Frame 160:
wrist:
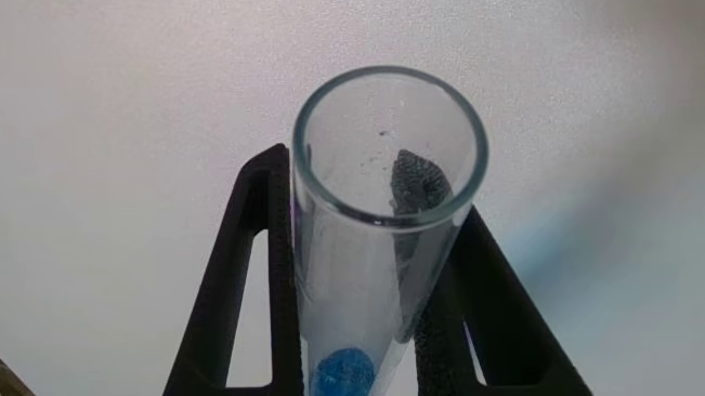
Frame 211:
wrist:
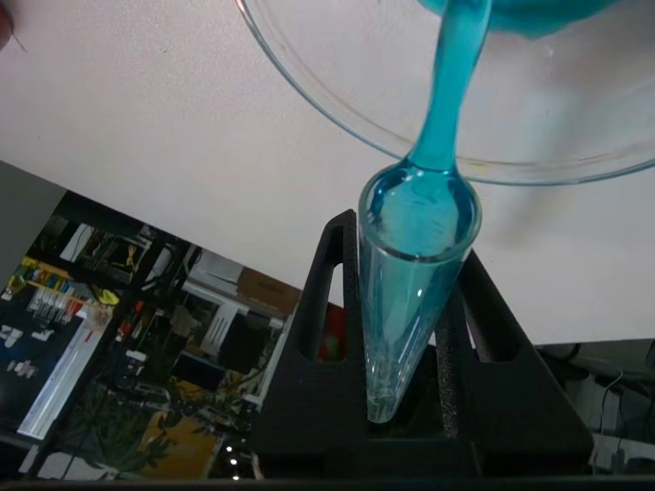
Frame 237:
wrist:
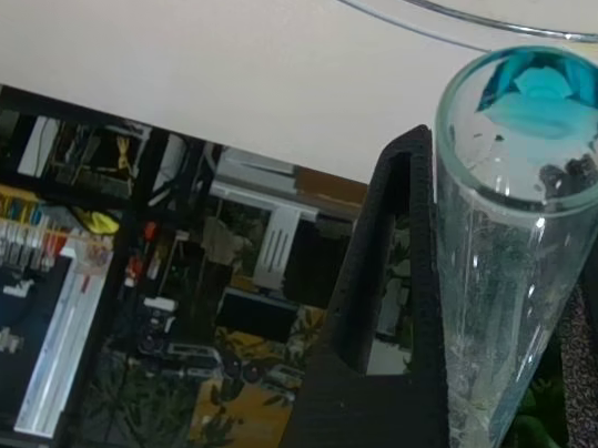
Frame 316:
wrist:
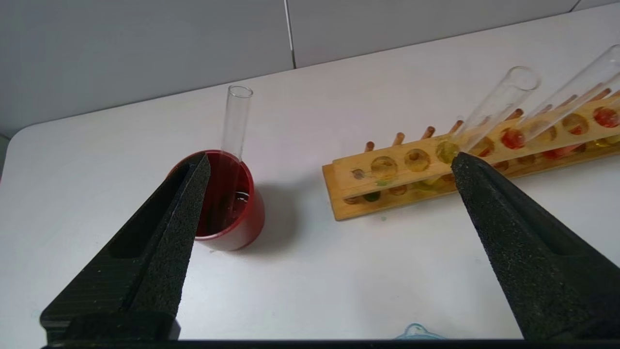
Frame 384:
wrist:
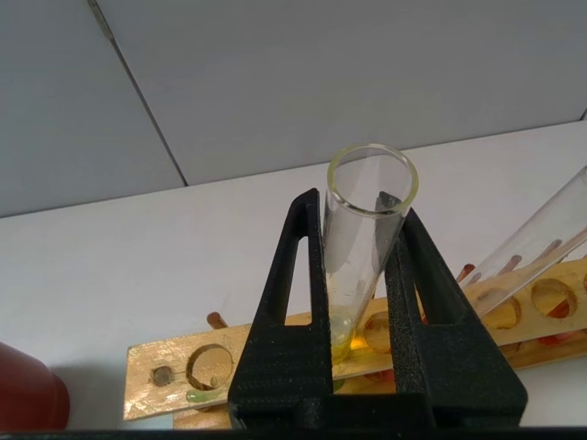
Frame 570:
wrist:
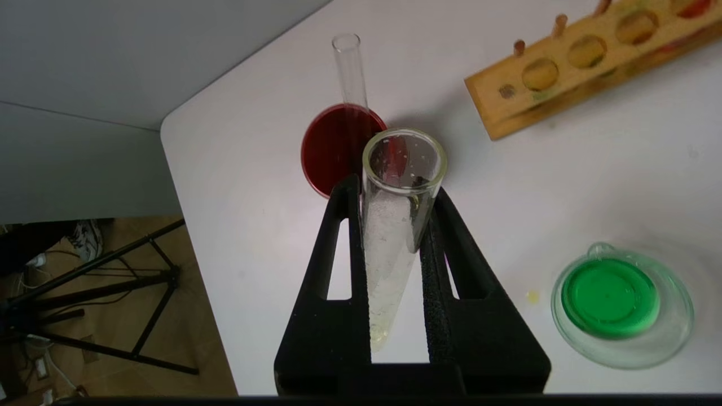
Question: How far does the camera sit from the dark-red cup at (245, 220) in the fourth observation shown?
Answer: That's 10.7in.

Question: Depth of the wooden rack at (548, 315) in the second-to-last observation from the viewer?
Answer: I'd say 7.9in.

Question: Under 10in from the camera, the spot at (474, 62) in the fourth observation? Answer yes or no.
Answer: No

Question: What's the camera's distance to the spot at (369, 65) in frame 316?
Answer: About 17.1in from the camera.

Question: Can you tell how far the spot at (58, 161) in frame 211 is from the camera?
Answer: Estimated at 14.9in.

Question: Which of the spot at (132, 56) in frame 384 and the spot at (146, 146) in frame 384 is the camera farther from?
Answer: That would be the spot at (146, 146) in frame 384.

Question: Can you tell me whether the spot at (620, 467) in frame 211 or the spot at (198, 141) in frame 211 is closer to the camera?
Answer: Pretty sure it's the spot at (198, 141) in frame 211.

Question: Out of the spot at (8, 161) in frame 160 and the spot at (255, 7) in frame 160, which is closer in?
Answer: The spot at (255, 7) in frame 160 is the nearer one.

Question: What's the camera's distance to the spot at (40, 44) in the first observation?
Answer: Somewhere near 10.0in.

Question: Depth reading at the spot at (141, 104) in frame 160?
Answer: About 9.7in from the camera.

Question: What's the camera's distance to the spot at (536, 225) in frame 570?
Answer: I'd estimate 13.0in.

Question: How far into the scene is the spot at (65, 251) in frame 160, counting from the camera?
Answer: Estimated at 12.3in.

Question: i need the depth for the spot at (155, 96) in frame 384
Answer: The depth is 12.3in.

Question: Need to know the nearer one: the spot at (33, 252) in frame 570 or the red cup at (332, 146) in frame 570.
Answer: The red cup at (332, 146) in frame 570 is closest.

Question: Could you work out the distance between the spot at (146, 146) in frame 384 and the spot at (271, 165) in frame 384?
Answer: Around 4.5in.

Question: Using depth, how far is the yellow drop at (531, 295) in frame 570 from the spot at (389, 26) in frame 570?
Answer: Roughly 12.0in.

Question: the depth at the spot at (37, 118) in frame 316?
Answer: The spot at (37, 118) in frame 316 sits about 16.3in away.

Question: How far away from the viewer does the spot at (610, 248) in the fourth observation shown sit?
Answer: The spot at (610, 248) in the fourth observation shown sits about 12.6in away.

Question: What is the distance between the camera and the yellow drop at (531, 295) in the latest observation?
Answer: Estimated at 13.0in.

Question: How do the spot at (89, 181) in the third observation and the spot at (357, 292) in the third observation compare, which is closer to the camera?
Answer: I'd say the spot at (357, 292) in the third observation.

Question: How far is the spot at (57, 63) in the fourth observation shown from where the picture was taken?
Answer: 13.6in or so.

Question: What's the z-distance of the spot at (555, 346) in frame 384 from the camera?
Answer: 10.1in.

